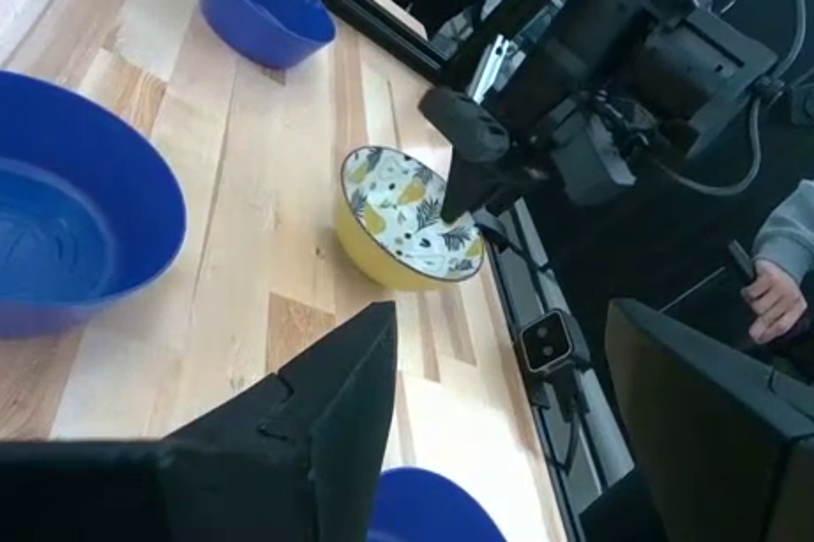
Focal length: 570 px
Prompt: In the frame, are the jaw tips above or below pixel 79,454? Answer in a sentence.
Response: In the frame, the jaw tips are above pixel 79,454.

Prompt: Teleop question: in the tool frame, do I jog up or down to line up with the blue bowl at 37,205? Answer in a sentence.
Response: For pointing at the blue bowl at 37,205, the required vertical shift in the gripper's frame is down.

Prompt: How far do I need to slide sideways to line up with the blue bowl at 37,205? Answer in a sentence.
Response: The off-center distance of the blue bowl at 37,205 from the gripper centerline is 21.2 cm to the left.

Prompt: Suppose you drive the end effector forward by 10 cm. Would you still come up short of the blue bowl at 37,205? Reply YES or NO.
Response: YES

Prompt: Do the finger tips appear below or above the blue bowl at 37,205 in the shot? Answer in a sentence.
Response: The finger tips appear below the blue bowl at 37,205 in the shot.

